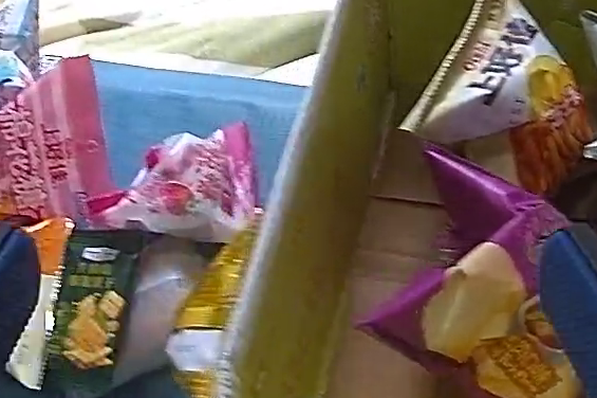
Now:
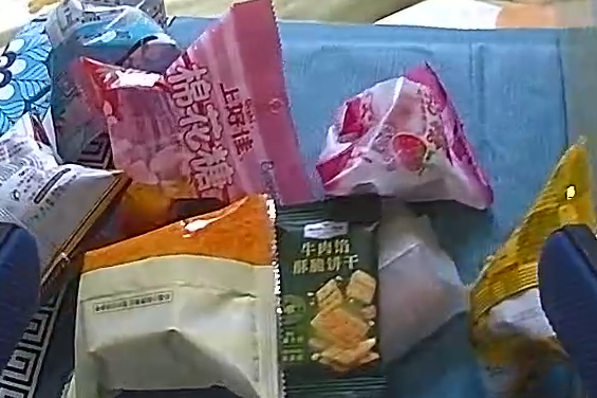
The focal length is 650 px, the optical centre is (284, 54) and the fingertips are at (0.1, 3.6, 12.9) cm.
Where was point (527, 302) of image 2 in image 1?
[185, 338]
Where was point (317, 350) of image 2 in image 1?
[69, 348]
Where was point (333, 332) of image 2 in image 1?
[82, 337]
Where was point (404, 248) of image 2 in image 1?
[163, 278]
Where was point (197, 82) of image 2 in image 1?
[21, 121]
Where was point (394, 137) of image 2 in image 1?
[163, 184]
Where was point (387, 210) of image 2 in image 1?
[159, 244]
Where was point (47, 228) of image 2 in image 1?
out of view
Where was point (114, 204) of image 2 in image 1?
out of view
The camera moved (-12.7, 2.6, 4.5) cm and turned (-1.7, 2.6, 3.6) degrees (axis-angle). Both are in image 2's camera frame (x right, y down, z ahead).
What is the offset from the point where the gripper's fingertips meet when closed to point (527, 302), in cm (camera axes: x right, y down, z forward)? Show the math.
Match in image 1: (185, 338)
Lens distortion: too large to triangulate
Depth: about 19.8 cm
Right of the camera: about 8.2 cm
Down from the camera: about 8.4 cm
From the fingertips = (right, down, depth) - fingertips = (8.2, 8.4, 19.8) - (0.1, 3.6, 12.9) = (8.1, 4.8, 6.9) cm
Is that point where the fingertips would close? no
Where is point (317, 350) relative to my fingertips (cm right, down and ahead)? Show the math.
Match in image 1: (69, 348)
Lens distortion: too large to triangulate
Depth: about 24.9 cm
Right of the camera: about 1.4 cm
Down from the camera: about 12.3 cm
From the fingertips = (right, down, depth) - fingertips = (1.4, 12.3, 24.9) - (0.1, 3.6, 12.9) = (1.3, 8.7, 12.0) cm
Is that point where the fingertips would close? no
